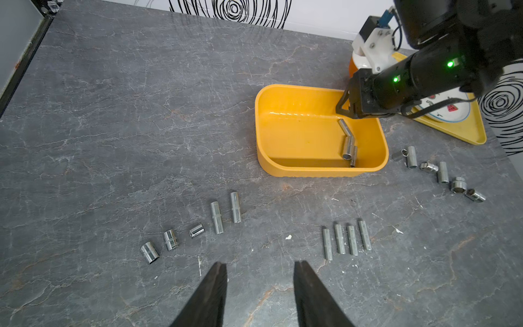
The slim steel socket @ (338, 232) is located 273 mm from the end effector's fingertips.
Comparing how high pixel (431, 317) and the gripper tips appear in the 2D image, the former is lower.
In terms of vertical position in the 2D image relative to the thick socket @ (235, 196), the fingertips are further down.
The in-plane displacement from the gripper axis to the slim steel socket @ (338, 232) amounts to 139 mm right and 156 mm down.
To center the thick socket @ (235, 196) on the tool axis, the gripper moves 41 mm left and 96 mm down.
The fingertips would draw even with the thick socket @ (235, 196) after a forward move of 191 mm.
